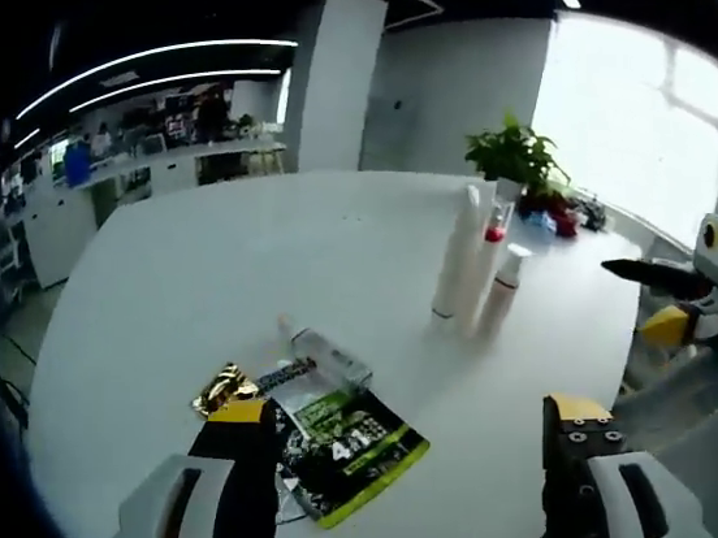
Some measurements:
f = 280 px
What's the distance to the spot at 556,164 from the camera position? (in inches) 30.2
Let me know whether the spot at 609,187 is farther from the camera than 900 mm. yes
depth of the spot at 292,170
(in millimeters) 2693
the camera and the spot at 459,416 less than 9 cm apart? no
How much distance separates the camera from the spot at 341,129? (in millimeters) 2583
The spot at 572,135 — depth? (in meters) 1.503
